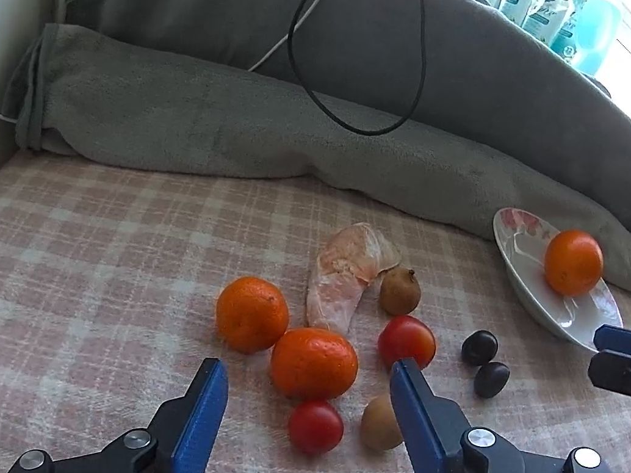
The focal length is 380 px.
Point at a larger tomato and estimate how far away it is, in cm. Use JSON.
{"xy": [406, 343], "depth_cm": 19.4}
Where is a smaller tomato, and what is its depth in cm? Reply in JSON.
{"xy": [315, 426], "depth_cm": 15.2}
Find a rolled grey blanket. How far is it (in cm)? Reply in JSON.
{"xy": [256, 132], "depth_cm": 26.6}
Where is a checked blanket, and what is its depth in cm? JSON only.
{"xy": [73, 291], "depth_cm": 17.3}
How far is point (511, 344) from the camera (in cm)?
25.5
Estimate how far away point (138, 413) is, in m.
0.143
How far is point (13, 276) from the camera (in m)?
0.163
